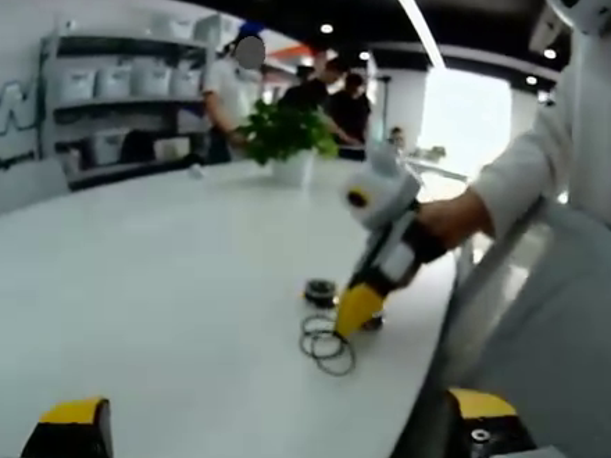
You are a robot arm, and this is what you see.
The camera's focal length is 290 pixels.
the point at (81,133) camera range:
188.3 cm
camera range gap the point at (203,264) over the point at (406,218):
13.7 cm
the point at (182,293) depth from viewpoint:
33.6 cm
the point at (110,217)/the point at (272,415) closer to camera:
the point at (272,415)
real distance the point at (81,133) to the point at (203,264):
243.1 cm
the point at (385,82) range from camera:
214.8 cm
